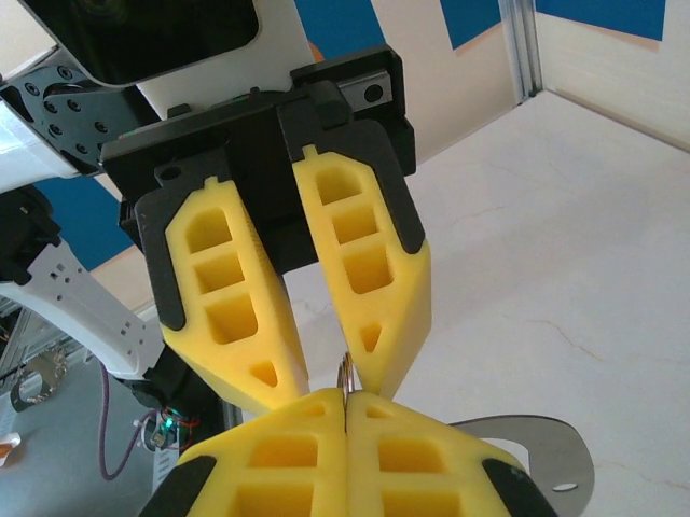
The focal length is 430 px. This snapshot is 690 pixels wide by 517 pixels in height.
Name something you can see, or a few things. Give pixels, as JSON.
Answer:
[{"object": "flat grey tag", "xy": [544, 455]}]

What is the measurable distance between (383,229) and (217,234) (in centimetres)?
4.5

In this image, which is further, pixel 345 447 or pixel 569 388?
pixel 569 388

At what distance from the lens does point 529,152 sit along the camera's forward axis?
0.691m

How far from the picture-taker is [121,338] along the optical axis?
1.597 ft

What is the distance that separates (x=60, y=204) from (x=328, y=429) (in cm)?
80.7

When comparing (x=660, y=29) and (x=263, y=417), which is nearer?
(x=263, y=417)

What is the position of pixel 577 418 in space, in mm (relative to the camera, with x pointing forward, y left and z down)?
(416, -232, 159)

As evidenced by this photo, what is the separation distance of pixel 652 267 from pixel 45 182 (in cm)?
87.5

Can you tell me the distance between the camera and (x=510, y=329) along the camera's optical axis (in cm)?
50.7

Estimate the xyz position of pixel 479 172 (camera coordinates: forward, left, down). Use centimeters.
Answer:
(71.0, -22.9, -14.4)

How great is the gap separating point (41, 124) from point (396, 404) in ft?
0.708

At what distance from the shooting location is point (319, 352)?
606mm

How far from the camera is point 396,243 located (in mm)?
102

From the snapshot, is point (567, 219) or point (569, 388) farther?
point (567, 219)

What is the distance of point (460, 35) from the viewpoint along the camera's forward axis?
0.741 meters

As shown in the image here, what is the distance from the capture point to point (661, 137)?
23.78 inches

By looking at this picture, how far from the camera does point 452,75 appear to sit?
782mm
